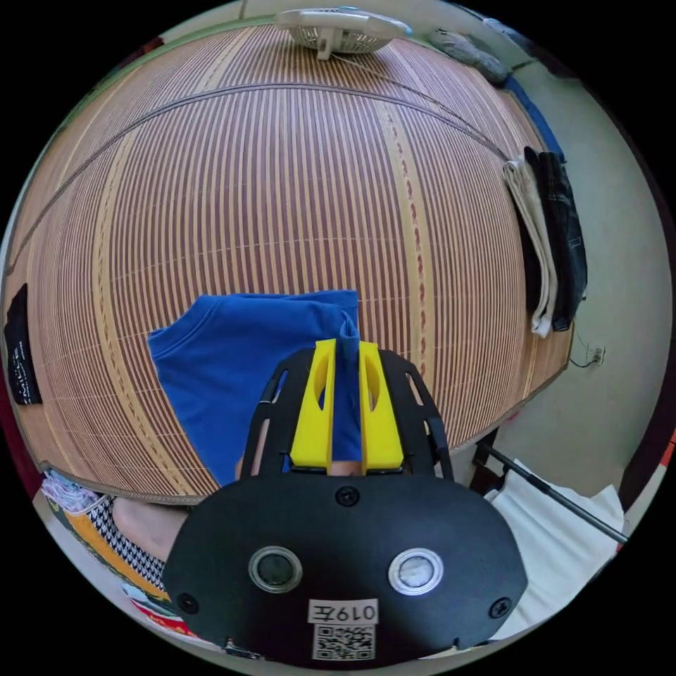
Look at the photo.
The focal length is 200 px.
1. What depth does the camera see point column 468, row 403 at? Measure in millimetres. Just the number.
456
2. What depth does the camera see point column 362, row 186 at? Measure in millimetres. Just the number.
286
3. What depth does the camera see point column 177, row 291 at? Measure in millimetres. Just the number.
231
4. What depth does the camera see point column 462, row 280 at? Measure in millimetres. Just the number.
380
